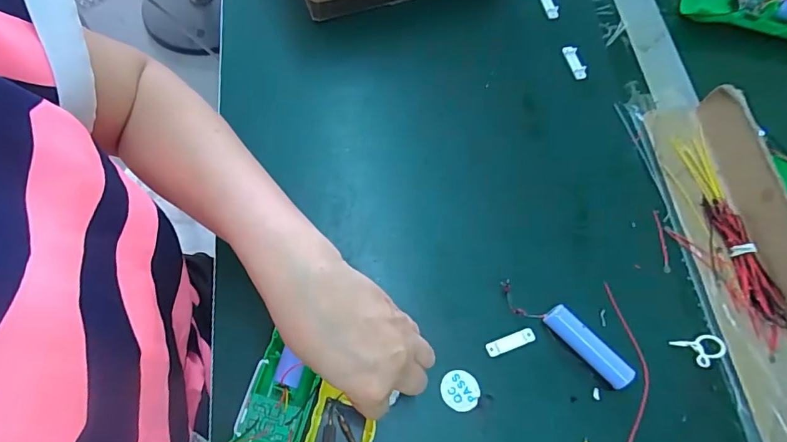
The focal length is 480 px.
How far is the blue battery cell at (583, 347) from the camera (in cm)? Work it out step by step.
Edge pixels: (550, 309), (630, 385)
Actual span: about 8.0 cm
Span in the image = sqrt((630 - 550)^2 + (385 - 309)^2) = 110 px
Depth = focal length * actual span / span in the image = 480 * 8.0 / 110 = 34.9 cm
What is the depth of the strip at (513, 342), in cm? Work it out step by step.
Edge pixels: (486, 352), (534, 333)
Actual span: about 3.9 cm
Span in the image = sqrt((534 - 486)^2 + (352 - 333)^2) = 52 px
Depth = focal length * actual span / span in the image = 480 * 3.9 / 52 = 36.0 cm
